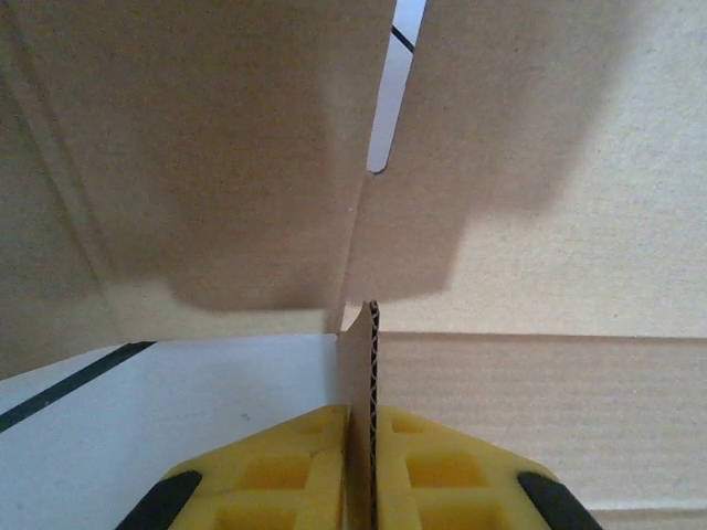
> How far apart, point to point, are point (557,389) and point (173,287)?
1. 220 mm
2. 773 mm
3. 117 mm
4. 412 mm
3.
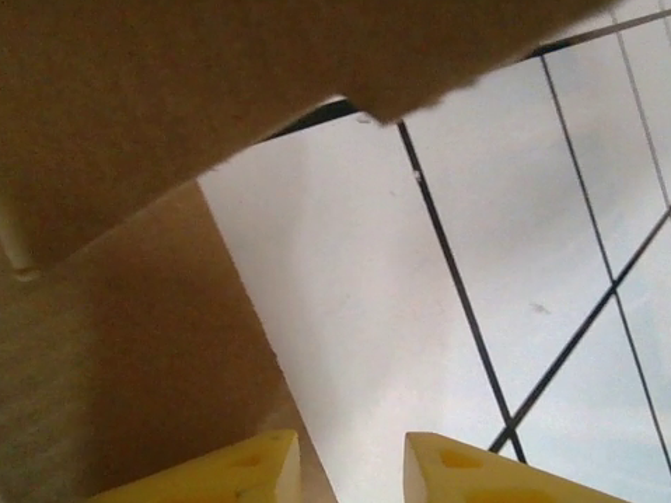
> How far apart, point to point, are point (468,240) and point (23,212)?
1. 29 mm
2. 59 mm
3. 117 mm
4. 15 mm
3.
